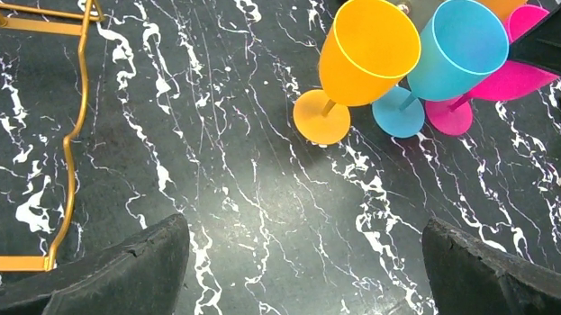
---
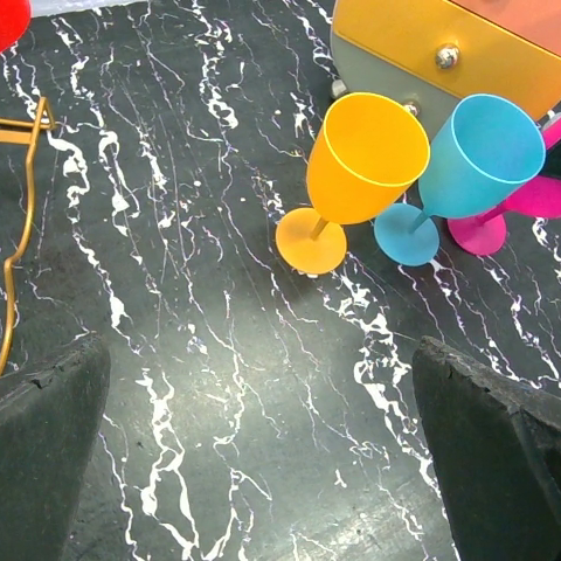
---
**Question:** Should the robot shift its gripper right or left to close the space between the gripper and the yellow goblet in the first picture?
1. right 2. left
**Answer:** 1

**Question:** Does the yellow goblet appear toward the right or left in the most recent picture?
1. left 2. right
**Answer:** 2

